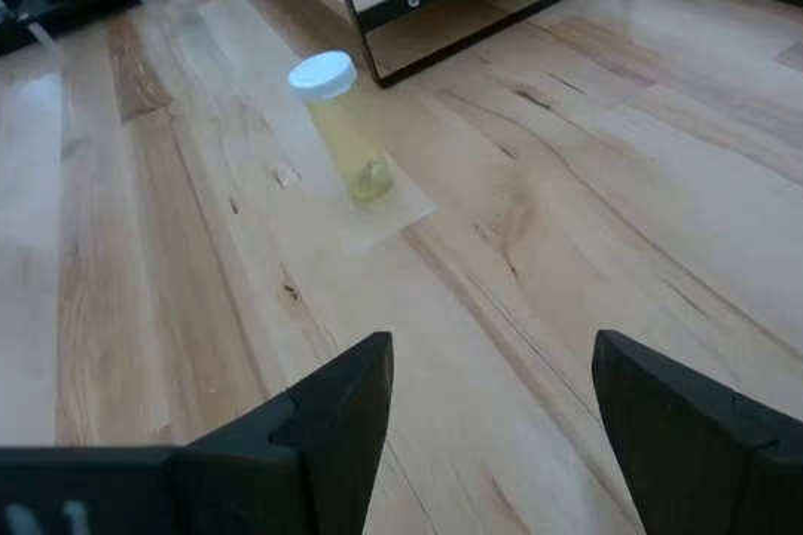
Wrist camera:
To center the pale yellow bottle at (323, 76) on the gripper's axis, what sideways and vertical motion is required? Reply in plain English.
Shift it 2.3 inches left and 2.3 inches up.
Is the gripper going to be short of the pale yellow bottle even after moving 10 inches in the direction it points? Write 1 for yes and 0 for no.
0
